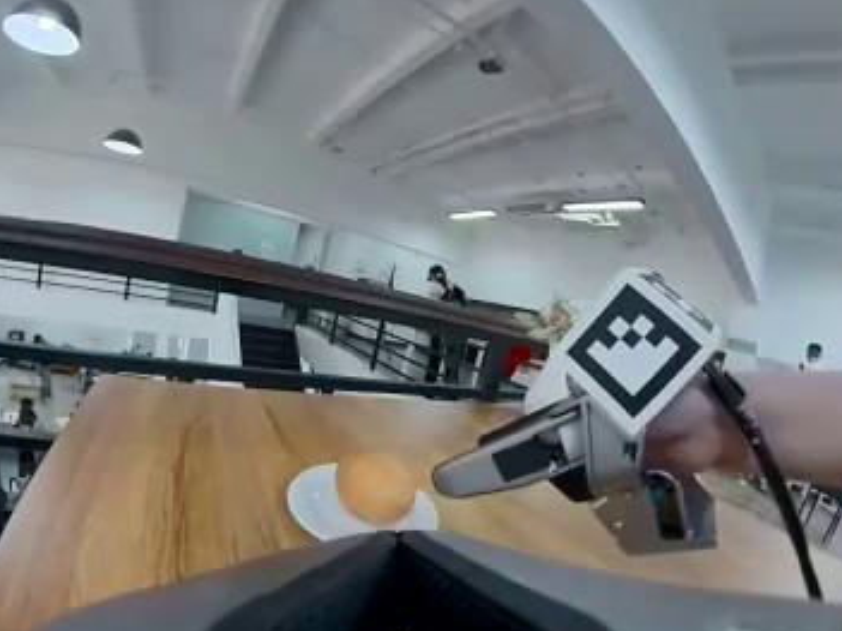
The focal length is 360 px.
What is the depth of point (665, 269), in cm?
426.8
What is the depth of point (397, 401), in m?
0.767
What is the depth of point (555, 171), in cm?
459.0
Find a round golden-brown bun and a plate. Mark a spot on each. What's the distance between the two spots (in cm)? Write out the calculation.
Round golden-brown bun: pixel (380, 490), depth ≈ 31.0 cm
Plate: pixel (315, 502), depth ≈ 34.0 cm
Gap across the image ≈ 7.0 cm
Depth gap = 34.0 - 31.0 = 3.0 cm
Distance = √(gap across the image² + depth gap²) = √(7.0² + 3.0²) = 7.6 cm
